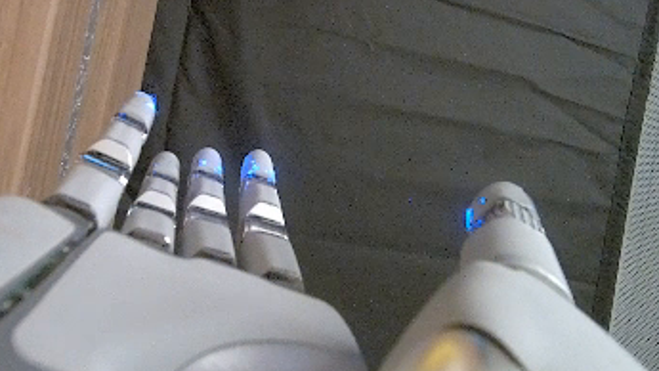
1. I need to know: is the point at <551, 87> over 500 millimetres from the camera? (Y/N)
Y
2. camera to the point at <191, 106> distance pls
593 millimetres
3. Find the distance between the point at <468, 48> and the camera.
717 millimetres
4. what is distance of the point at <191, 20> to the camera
586 millimetres
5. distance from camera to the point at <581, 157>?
790 millimetres
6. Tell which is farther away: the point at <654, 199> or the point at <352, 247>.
the point at <654, 199>
